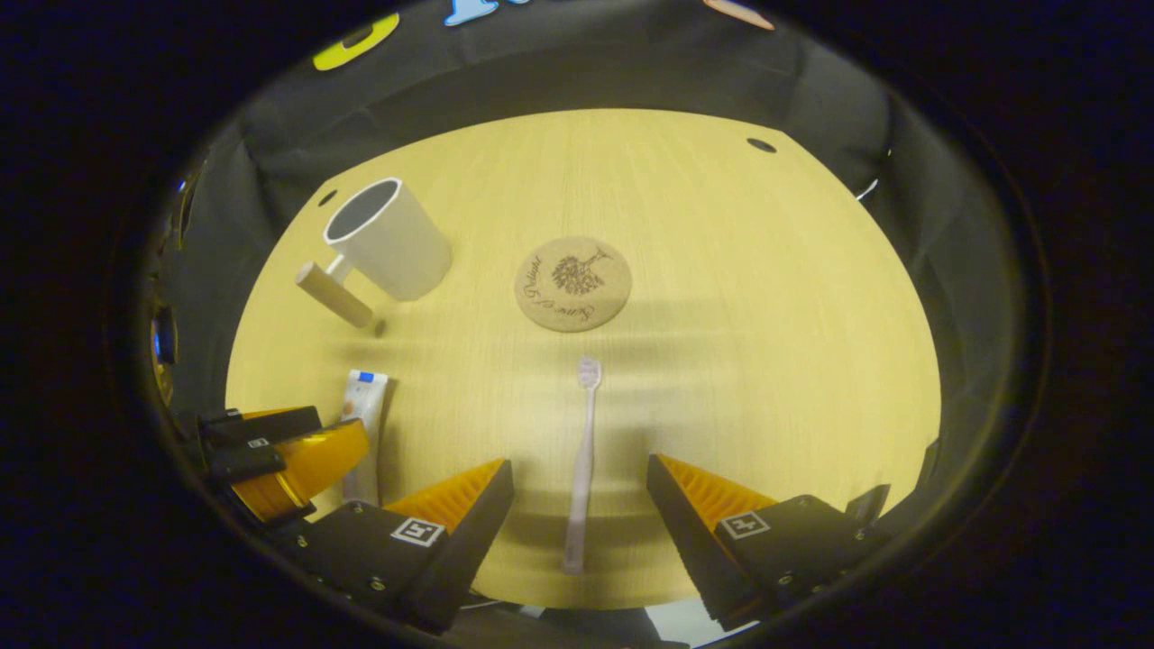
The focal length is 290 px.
teleop here, will the round cork coaster at 574,280 fit between the pads at 0.04 m open? (Y/N) -> N
If I'm looking through this camera, how far away is the round cork coaster at 574,280 in m? A rough figure will do. -> Roughly 0.24 m
At what distance from the camera does the toothpaste at 366,384 appear in m? A rough figure will do. -> Roughly 0.20 m
distance from camera to the cup at 382,235 in m? A rough figure will do. -> Roughly 0.16 m
